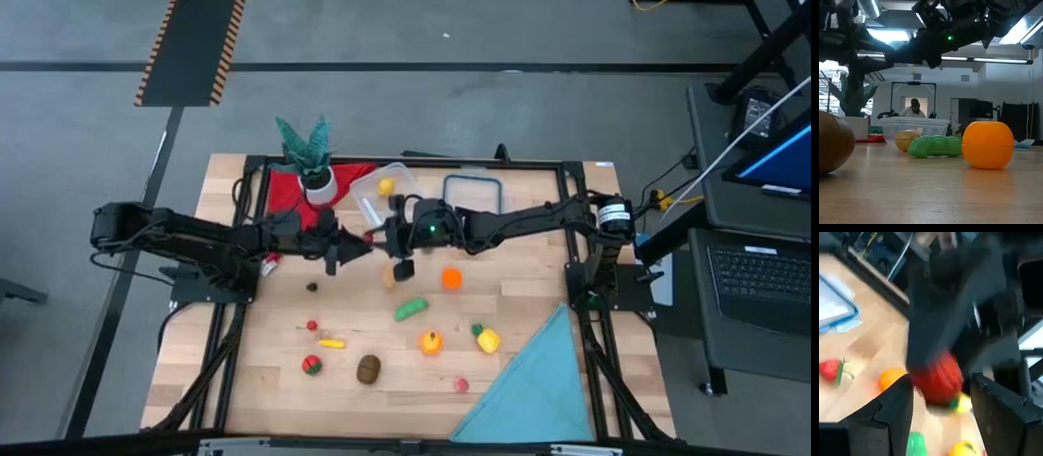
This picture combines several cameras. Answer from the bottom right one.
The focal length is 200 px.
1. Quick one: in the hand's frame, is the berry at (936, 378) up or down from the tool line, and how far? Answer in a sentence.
The TCP, moving up or down in the tool frame to center on the berry at (936, 378), needs to go 1.0 cm up.
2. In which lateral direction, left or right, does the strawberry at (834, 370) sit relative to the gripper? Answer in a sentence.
Relative to the end effector, the strawberry at (834, 370) falls on the left.
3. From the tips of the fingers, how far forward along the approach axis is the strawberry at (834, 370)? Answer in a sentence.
In the pointing direction, the distance still to close between the jaws and the strawberry at (834, 370) is 15.7 cm.
